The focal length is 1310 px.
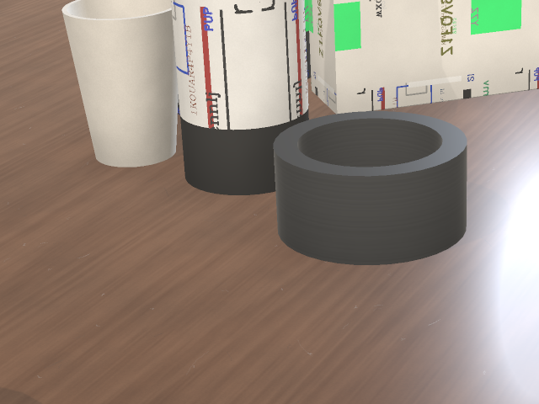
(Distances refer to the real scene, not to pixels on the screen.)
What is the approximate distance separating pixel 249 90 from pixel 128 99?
0.09m

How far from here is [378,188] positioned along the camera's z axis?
2.113 ft

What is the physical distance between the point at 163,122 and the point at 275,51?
0.351 feet

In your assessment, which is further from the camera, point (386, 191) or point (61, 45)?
point (61, 45)

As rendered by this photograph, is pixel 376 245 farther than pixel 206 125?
No

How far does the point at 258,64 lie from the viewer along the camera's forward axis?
0.73 meters

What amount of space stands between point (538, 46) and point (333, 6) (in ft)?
0.50

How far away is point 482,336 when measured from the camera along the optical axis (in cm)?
58.5

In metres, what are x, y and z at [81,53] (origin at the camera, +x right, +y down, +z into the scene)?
(-0.112, -0.089, 0.784)

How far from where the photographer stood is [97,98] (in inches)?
31.22

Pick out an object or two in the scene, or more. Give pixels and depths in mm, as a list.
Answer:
- cup [126,77]: 781 mm

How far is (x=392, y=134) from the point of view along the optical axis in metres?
0.72

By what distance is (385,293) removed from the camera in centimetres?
63.0

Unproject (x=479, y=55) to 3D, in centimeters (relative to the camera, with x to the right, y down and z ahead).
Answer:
(14.3, -10.0, 89.2)

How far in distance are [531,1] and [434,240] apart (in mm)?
288

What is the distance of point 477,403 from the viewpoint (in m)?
0.53

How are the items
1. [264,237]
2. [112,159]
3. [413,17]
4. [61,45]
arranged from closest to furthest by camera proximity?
[264,237]
[112,159]
[413,17]
[61,45]

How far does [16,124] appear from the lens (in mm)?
898
